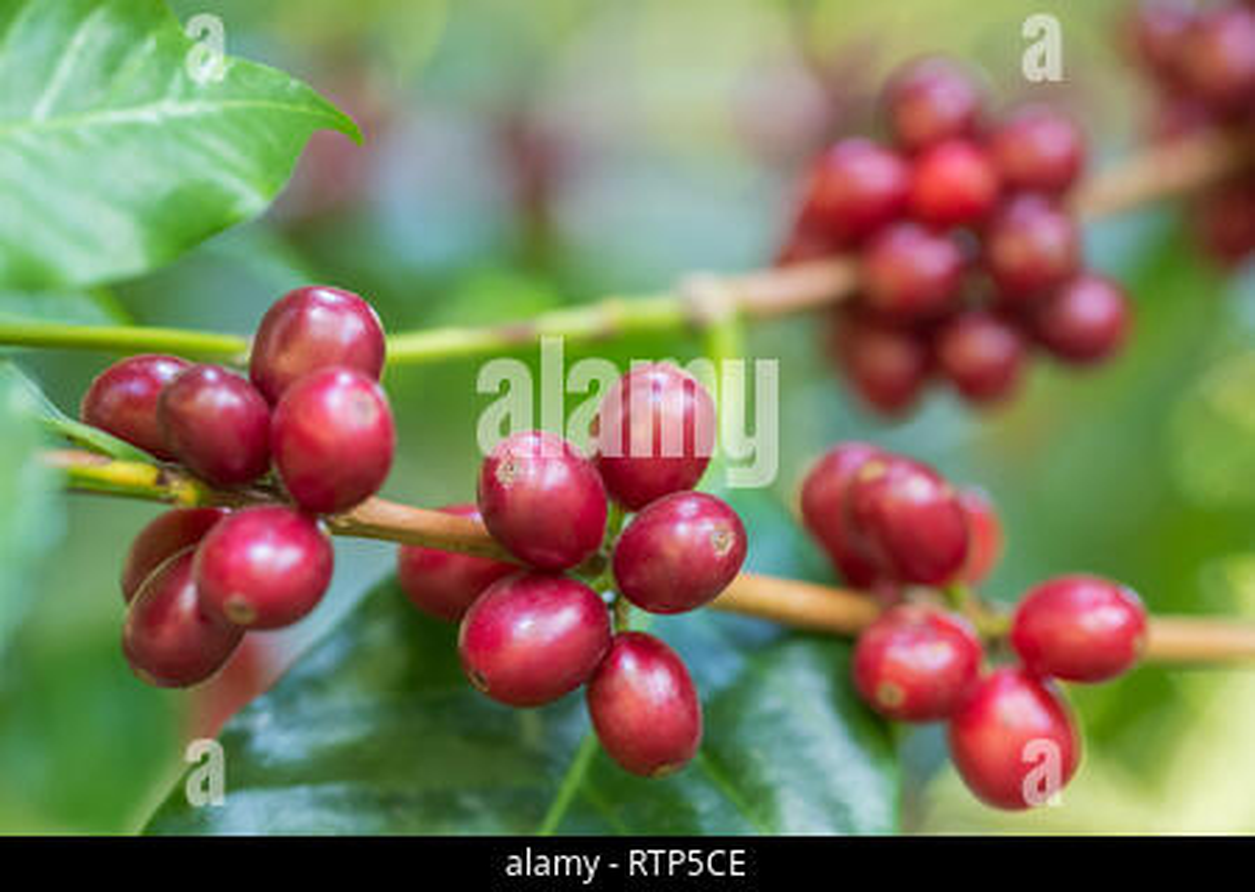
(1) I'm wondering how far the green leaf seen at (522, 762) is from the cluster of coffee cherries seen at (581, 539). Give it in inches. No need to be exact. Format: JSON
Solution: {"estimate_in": 2}
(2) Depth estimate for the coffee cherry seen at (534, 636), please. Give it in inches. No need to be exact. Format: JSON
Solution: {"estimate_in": 8}
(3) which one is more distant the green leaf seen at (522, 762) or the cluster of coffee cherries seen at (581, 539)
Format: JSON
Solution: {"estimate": "green leaf"}
